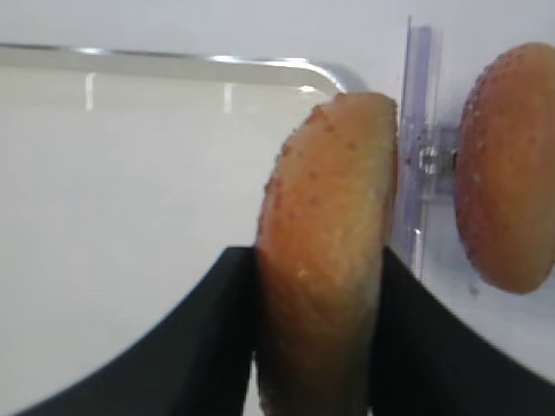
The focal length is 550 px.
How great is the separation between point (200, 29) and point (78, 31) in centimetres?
6.9

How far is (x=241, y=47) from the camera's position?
282 mm

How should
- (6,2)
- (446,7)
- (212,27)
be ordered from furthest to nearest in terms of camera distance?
(6,2)
(212,27)
(446,7)

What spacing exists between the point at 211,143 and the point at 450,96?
0.12 metres

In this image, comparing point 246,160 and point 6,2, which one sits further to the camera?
point 6,2

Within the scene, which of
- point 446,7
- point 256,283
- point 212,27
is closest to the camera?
point 256,283

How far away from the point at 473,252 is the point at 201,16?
18.3cm

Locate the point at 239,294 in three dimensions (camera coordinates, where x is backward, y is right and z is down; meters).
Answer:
(-0.100, -0.007, 0.015)

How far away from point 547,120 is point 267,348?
0.376 feet

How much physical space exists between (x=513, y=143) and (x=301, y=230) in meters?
0.10

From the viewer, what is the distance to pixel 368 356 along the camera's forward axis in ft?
0.33

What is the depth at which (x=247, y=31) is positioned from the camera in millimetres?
280

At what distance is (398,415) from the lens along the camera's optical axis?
0.09 m

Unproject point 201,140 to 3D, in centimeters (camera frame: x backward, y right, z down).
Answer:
(-29.3, -4.0, -3.5)

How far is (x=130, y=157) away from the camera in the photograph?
1.000ft

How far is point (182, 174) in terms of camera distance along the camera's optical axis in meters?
0.30

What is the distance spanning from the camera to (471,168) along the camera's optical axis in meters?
0.19

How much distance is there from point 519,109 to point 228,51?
0.525 ft

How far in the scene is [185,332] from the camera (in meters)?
0.09

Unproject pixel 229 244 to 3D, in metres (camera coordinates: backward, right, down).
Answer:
(-0.297, -0.025, 0.019)

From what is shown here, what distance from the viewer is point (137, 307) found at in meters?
0.32

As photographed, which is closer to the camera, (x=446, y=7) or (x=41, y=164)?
(x=446, y=7)

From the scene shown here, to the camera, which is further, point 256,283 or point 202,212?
point 202,212
